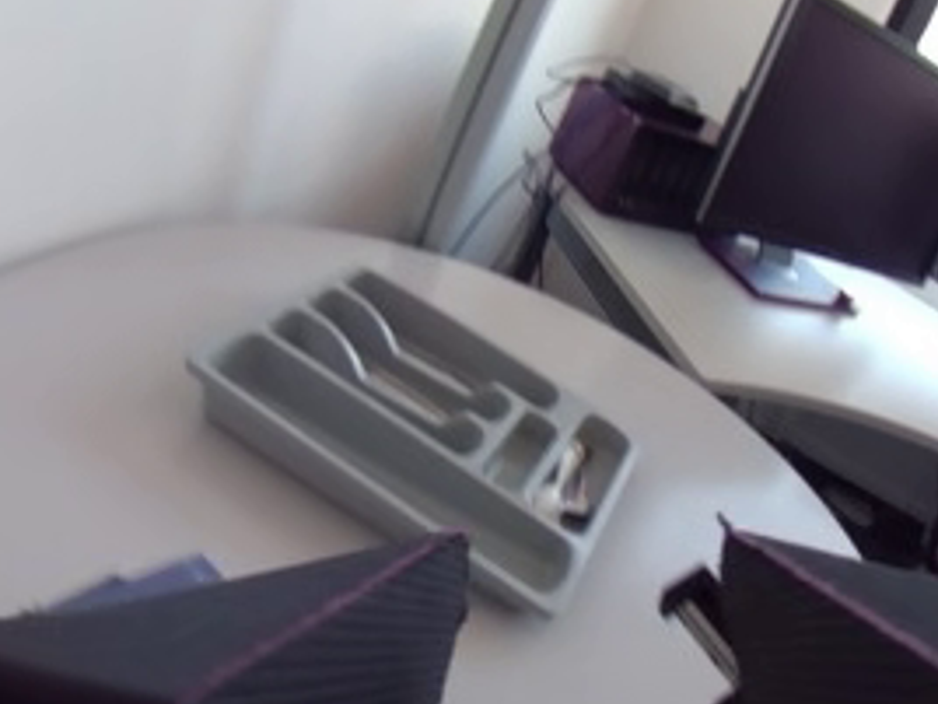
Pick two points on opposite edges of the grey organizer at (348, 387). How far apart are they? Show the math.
Real span ≈ 34.3 cm
Edges: (263, 328), (595, 536)
Apparent span = sqrt((595 - 263)^2 + (536 - 328)^2) = 392 px
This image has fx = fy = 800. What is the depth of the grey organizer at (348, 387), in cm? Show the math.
Depth = focal length * real span / apparent span = 800 * 34.3 / 392 = 70.0 cm
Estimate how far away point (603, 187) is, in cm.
142.4
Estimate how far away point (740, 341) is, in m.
1.231
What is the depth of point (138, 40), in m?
0.677
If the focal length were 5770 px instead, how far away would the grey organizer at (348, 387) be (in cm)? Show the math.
Depth = focal length * real span / apparent span = 5770 * 34.3 / 392 = 504.9 cm
